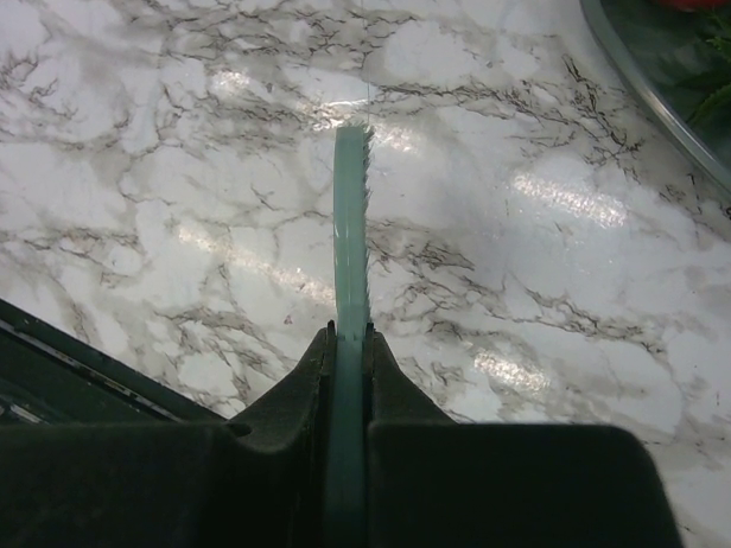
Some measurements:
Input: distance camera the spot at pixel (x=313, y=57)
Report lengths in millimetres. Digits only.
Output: 349
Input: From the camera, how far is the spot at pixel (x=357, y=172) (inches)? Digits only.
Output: 6.3
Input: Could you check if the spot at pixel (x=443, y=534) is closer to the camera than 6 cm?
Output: Yes
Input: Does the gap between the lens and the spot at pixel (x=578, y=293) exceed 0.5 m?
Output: No
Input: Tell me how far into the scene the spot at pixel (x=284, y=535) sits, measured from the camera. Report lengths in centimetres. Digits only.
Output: 5.7
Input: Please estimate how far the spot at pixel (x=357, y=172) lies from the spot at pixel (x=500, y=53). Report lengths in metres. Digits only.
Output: 0.216
